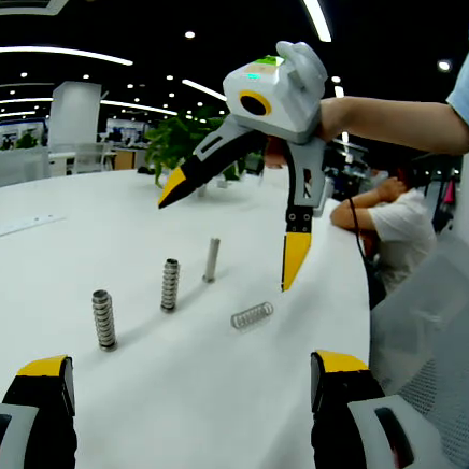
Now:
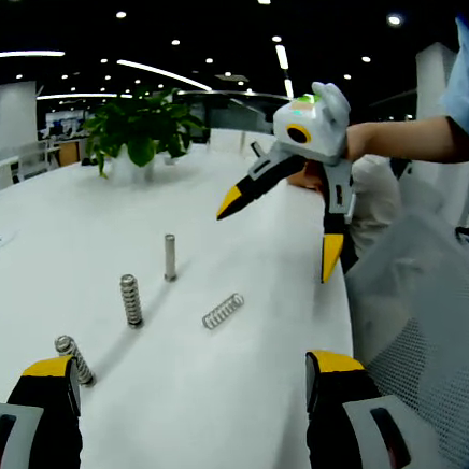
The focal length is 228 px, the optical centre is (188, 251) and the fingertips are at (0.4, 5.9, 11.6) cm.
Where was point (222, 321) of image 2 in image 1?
[249, 324]
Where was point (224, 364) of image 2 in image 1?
[244, 360]
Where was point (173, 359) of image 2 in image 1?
[197, 347]
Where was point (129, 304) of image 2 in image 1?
[167, 287]
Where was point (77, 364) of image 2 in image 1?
[107, 322]
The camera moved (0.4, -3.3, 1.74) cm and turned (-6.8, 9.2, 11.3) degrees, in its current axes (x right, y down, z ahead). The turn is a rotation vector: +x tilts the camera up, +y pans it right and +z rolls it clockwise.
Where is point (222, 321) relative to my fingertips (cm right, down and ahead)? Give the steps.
Same point in image 1: (249, 324)
Lens distortion: small
Without the rotation = (249, 324) rotated by (6.8, -9.2, -11.3) degrees = (220, 284)
Shift in y = 284 - 321 = -37 px
Pixels from centre = 284 - 251 = 33 px
Depth = (focal length × move down - pixels from centre × move ahead) / shift = (228 × (-3.3) - 33 × 1.74) / (-37) = (-752.4 - 57.42) / (-37) = -809.82 / (-37) = 21.9 cm
Right of the camera ≈ 3.4 cm
Down from the camera ≈ 7.0 cm
From the fingertips = (right, down, depth) - fingertips = (3.4, 7.0, 21.9) - (0.4, 5.9, 11.6) = (3.0, 1.1, 10.3) cm
Would closing now pinch that exact spot? no
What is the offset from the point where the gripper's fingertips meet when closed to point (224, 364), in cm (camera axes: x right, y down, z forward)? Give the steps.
Same point in image 1: (244, 360)
Lens distortion: large, but it mostly cancels out here
Without the rotation = (244, 360) rotated by (6.8, -9.2, -11.3) degrees = (221, 317)
Shift in y = 317 - 364 = -47 px
Pixels from centre = 317 - 251 = 66 px
Depth = (focal length × move down - pixels from centre × move ahead) / shift = (228 × (-3.3) - 66 × 1.74) / (-47) = (-752.4 - 114.84) / (-47) = -867.24 / (-47) = 18.5 cm
Right of the camera ≈ 3.2 cm
Down from the camera ≈ 10.1 cm
From the fingertips = (right, down, depth) - fingertips = (3.2, 10.1, 18.5) - (0.4, 5.9, 11.6) = (2.8, 4.2, 6.9) cm
Would closing now pinch that exact spot? no
